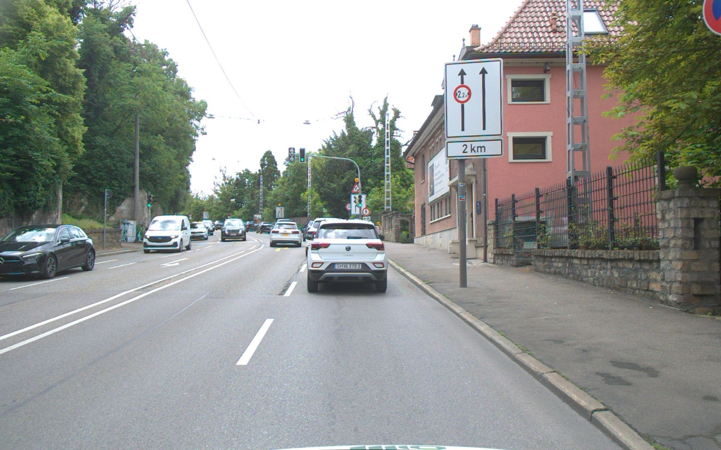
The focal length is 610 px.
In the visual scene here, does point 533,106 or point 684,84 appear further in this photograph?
point 533,106

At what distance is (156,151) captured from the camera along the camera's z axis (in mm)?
44638

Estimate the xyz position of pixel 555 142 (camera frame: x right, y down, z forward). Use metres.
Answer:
(6.37, -2.54, 20.38)

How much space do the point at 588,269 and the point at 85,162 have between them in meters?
35.5

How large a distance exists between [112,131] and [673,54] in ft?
132

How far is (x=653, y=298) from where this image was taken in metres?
10.0

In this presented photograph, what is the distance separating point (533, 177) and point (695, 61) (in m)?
11.2

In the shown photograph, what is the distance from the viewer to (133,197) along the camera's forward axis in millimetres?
41736

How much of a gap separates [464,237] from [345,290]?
12.0 metres

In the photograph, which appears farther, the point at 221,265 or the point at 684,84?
the point at 221,265

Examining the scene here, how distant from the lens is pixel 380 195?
49552mm

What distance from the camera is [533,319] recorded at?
8.66 meters

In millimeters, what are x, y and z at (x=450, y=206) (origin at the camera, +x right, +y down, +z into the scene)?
(3800, -632, 27445)

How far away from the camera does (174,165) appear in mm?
46290

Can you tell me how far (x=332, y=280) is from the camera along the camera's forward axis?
1248cm

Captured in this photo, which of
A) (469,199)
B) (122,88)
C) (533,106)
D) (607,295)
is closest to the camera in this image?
(607,295)

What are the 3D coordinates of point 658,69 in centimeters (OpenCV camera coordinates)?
(453, -225, 940)

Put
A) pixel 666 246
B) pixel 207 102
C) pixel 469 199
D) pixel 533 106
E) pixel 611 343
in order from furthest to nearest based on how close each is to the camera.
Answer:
pixel 207 102, pixel 469 199, pixel 533 106, pixel 666 246, pixel 611 343

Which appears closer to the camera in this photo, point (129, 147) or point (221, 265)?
point (221, 265)

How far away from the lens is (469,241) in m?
23.5

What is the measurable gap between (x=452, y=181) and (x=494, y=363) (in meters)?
18.5

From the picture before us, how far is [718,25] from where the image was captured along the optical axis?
408 cm

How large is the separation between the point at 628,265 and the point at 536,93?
12.9 metres
